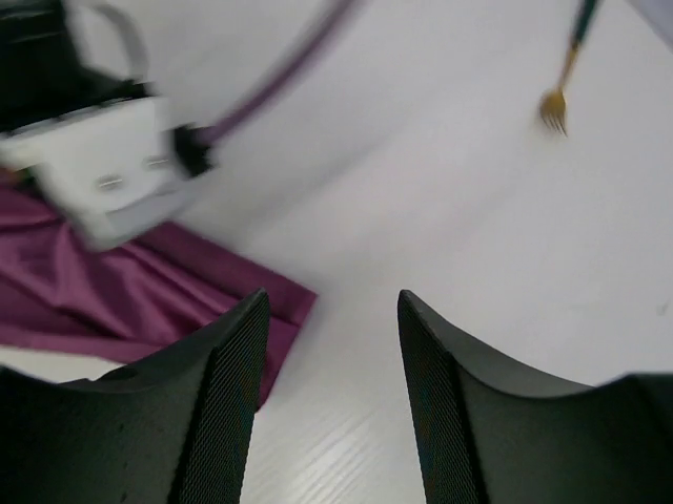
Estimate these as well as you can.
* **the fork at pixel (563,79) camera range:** 38 cm
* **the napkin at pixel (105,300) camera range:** 27 cm
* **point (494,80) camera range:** 37 cm
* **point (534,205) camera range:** 35 cm
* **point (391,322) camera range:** 31 cm
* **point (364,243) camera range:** 32 cm
